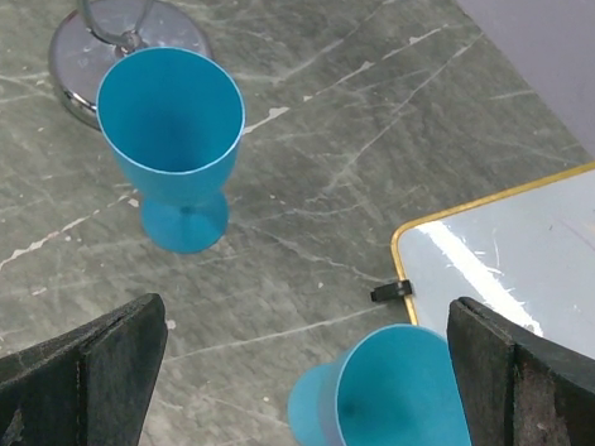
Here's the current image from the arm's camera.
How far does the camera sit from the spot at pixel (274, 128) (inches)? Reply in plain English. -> The spot at pixel (274, 128) appears at a camera distance of 19.4 in.
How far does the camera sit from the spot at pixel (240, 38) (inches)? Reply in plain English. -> The spot at pixel (240, 38) appears at a camera distance of 20.6 in.
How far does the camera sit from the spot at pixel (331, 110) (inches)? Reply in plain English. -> The spot at pixel (331, 110) appears at a camera distance of 20.1 in.
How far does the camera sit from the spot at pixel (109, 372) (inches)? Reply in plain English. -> The spot at pixel (109, 372) appears at a camera distance of 4.3 in.
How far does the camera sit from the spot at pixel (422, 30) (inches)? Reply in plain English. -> The spot at pixel (422, 30) appears at a camera distance of 22.6 in.
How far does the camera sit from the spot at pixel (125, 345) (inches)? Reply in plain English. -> The spot at pixel (125, 345) appears at a camera distance of 4.6 in.
